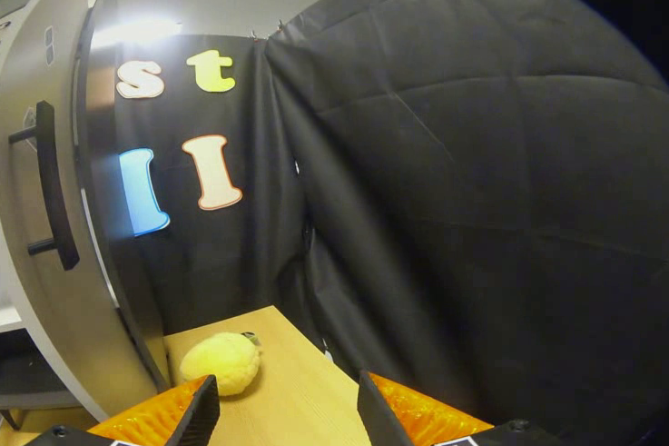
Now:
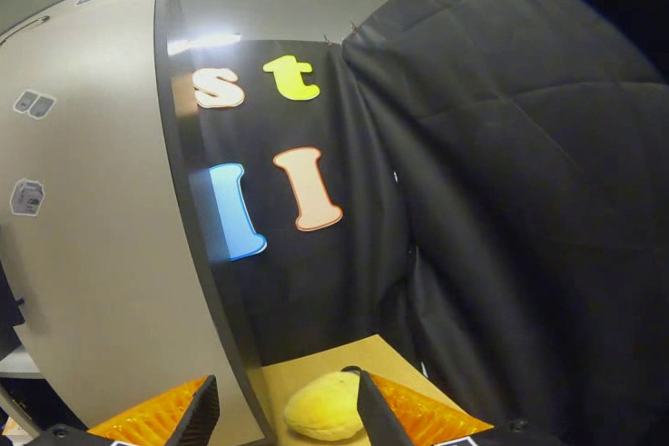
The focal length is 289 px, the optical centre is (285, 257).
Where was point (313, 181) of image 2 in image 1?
[217, 165]
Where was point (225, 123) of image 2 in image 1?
[142, 112]
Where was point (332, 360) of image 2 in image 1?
[230, 327]
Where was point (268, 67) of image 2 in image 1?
[191, 61]
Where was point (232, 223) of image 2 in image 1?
[138, 202]
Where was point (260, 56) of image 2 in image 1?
[186, 50]
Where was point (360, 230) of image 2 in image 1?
[260, 210]
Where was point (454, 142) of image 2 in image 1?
[345, 132]
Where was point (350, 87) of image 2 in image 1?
[266, 80]
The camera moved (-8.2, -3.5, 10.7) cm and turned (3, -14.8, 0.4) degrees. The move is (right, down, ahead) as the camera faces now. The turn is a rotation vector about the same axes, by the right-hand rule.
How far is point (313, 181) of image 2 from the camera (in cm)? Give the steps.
Same point in image 1: (217, 165)
Lens distortion: too large to triangulate
Depth by eye ≈ 94.4 cm
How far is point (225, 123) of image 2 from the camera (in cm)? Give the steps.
Same point in image 1: (142, 112)
Lens distortion: too large to triangulate
Depth by eye ≈ 83.2 cm
